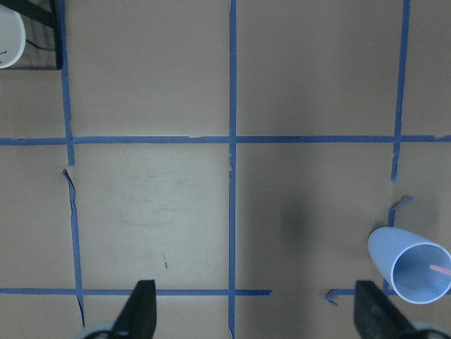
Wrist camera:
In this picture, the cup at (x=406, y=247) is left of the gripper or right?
Going by the photo, right.

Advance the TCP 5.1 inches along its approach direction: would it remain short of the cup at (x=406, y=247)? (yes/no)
Yes.

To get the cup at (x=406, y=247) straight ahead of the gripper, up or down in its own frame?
It's down.

